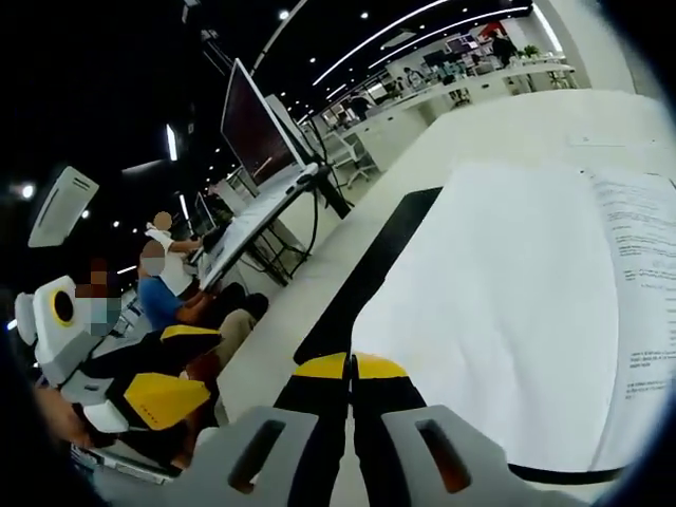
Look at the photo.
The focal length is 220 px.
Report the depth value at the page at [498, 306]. 5.5 in.
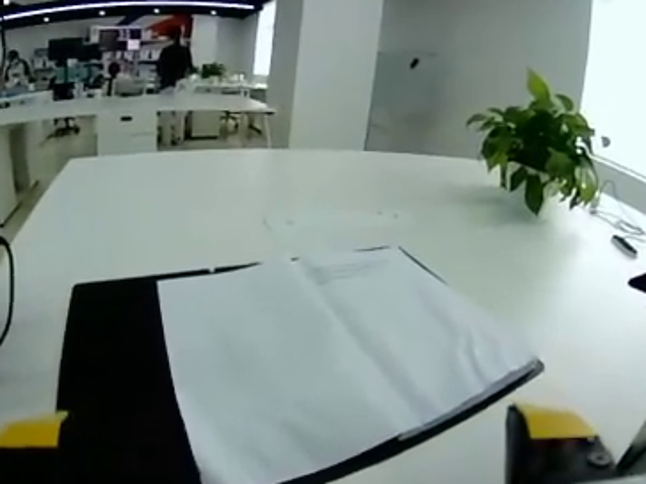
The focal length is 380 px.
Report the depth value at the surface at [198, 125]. 180.8 in.
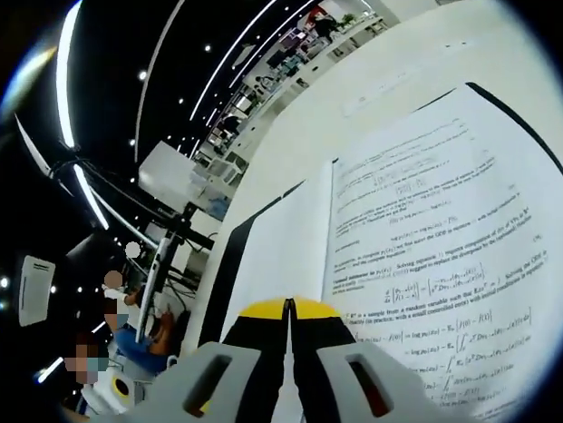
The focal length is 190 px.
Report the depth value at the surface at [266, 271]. 8.8 in.
